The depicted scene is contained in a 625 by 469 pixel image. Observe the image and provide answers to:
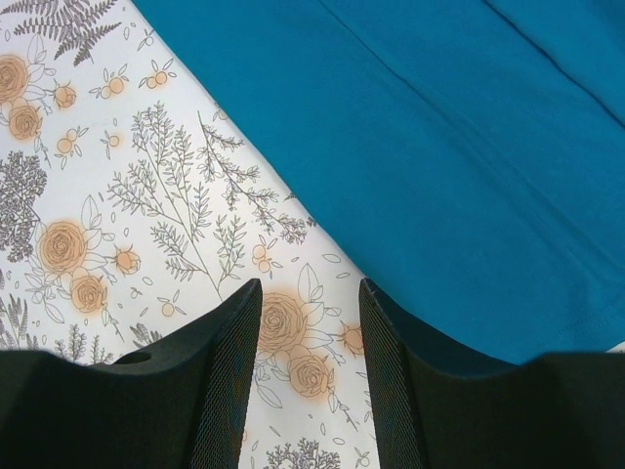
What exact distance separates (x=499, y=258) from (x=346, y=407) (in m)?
0.13

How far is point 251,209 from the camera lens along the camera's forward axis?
0.863ft

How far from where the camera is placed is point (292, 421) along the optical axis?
249mm

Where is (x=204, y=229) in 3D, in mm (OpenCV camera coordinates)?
(-75, -7, 267)

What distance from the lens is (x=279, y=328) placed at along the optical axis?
0.25 metres

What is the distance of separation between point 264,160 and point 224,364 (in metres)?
0.19

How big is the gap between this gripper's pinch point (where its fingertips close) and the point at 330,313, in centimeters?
10.5

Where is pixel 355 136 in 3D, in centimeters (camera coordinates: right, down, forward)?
(2.8, -6.8, 25.3)

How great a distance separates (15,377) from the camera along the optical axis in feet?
0.11

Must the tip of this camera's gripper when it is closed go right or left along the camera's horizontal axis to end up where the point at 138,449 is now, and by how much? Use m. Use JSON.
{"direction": "left", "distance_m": 0.024}

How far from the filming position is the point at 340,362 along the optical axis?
24.7cm

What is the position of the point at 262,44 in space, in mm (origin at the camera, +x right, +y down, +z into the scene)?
(-36, -137, 269)

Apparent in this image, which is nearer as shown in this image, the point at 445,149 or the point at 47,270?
the point at 445,149

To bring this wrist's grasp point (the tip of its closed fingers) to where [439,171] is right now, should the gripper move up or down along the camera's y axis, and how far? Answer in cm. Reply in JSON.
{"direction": "up", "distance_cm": 6.2}

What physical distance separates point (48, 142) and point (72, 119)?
0.03 m

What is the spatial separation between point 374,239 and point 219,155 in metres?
0.12

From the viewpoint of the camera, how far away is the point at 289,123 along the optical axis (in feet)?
0.84

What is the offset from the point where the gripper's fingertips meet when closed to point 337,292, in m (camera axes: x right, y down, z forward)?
(0.017, 0.016, 0.101)

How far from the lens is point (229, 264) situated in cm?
26.3

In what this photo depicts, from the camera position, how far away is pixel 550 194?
0.762ft

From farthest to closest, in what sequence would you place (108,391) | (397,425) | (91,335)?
(91,335) > (397,425) > (108,391)

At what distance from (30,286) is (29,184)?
0.08 meters

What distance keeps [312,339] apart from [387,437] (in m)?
0.16

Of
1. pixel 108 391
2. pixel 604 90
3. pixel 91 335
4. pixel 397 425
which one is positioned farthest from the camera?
pixel 91 335

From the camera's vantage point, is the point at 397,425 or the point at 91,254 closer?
the point at 397,425

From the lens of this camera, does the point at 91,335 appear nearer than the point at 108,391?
No

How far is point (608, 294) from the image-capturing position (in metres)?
0.22
